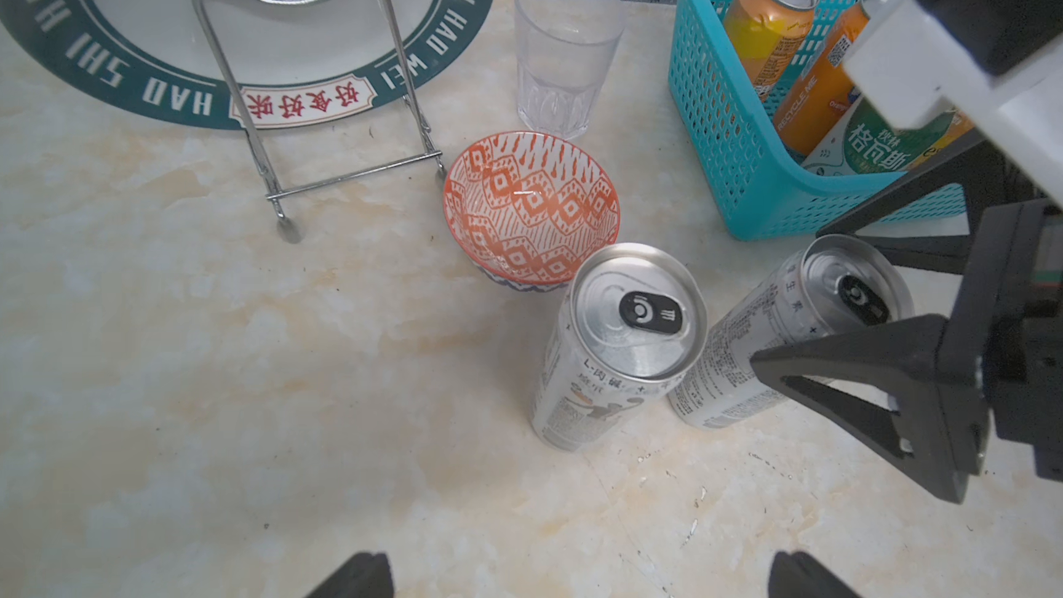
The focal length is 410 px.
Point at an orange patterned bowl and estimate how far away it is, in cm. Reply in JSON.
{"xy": [531, 203], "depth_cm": 31.6}
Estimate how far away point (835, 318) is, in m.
0.17
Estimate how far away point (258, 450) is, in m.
0.23
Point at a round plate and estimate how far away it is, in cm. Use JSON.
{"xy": [93, 3], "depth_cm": 16.4}
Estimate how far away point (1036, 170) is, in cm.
9.1
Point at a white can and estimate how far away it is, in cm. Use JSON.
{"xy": [835, 288], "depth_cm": 17.6}
